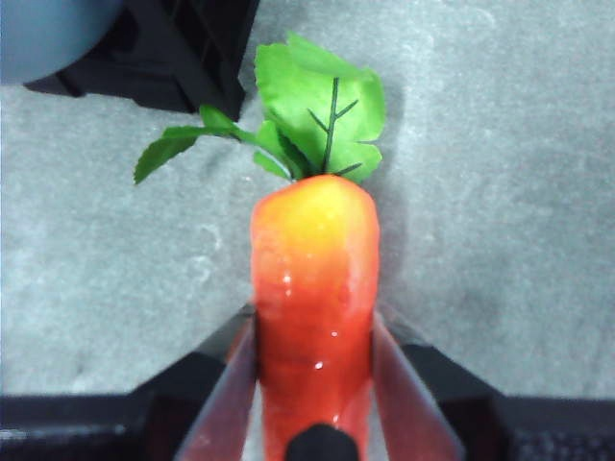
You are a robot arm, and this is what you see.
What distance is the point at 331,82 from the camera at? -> Approximately 5.3 inches
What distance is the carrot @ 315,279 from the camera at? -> Approximately 4.4 inches
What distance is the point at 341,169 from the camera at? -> Approximately 5.4 inches
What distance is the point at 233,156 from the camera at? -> Approximately 6.6 inches
